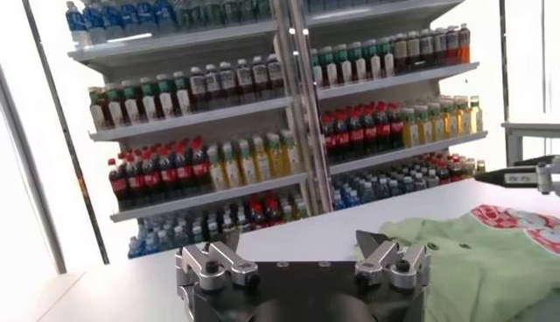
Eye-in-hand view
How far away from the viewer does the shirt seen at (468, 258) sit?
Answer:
0.35 m.
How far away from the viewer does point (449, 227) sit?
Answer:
0.43 m.
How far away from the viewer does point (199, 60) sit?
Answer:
1.49 m.
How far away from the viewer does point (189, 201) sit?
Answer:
1.27 m.
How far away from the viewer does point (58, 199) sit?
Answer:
1.81 m.
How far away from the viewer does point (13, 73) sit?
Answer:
1.66 m.
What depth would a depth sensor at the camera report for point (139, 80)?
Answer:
1.24 m.
